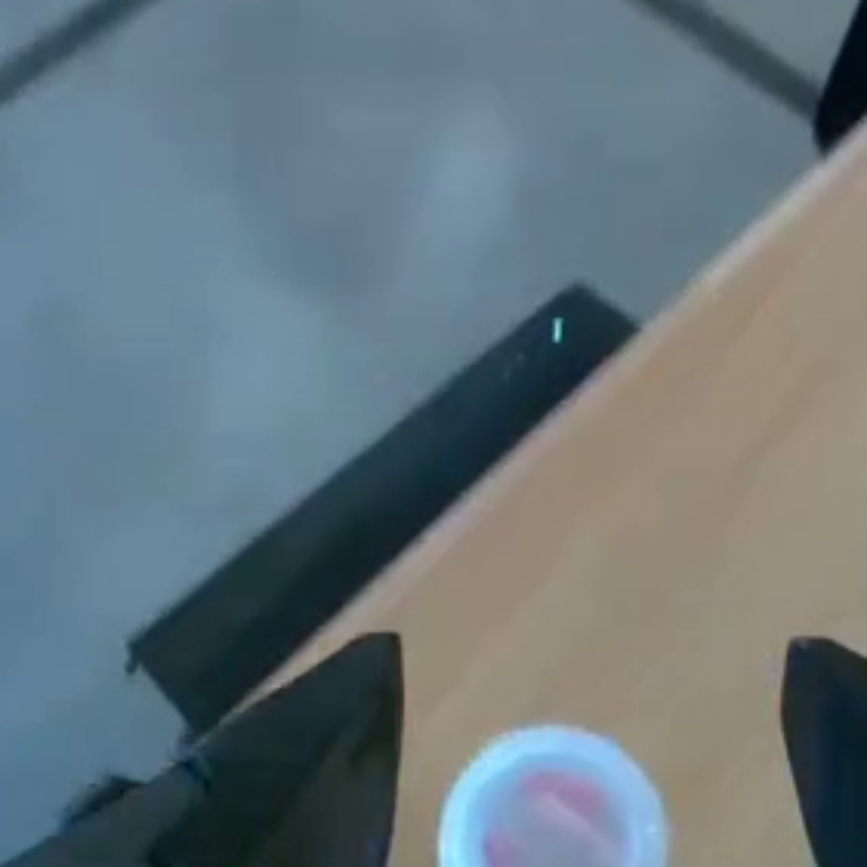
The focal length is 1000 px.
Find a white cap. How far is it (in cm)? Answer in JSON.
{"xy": [553, 816], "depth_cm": 19.7}
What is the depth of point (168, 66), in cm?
148.2
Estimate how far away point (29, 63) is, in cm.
149.2
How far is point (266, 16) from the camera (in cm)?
151.3
